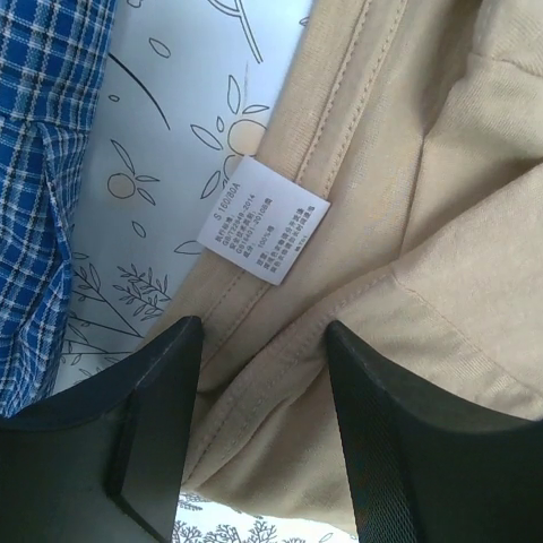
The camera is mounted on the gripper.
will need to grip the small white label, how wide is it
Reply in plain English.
Around 3.0 cm, I'd say.
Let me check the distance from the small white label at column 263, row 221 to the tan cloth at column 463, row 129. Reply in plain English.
Looks like 6.3 cm.
